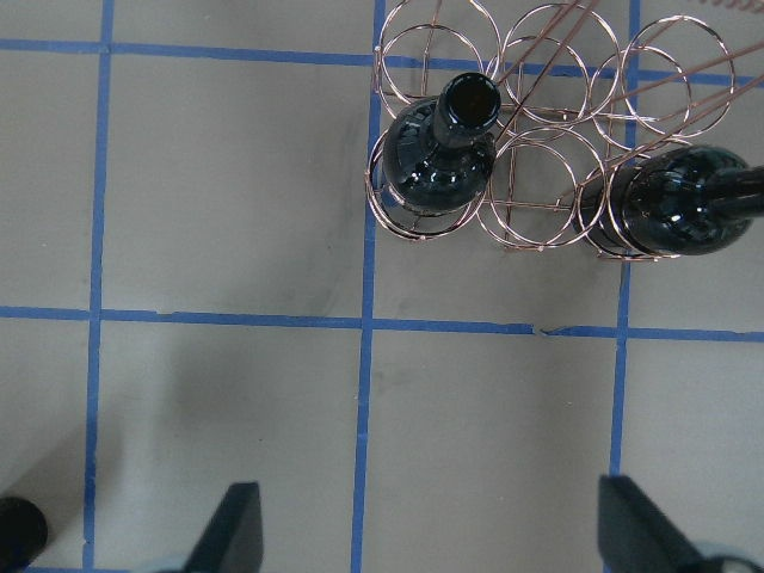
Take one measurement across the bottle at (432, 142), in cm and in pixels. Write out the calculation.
Physical size ≈ 6.8 cm
Opposite edges: (386, 137), (495, 149)
Size in the image = √((495 − 386)² + (149 − 137)²) = 110 px
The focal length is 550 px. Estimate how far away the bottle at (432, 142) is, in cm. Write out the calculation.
Depth = focal length × physical size ÷ size in the image = 550 × 6.8 ÷ 110 = 34.0 cm
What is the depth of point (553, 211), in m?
0.510
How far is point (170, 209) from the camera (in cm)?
49.6
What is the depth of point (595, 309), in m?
0.514
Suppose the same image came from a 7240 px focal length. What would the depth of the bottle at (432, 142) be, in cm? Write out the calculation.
Depth = focal length × physical size ÷ size in the image = 7240 × 6.8 ÷ 110 = 447.6 cm
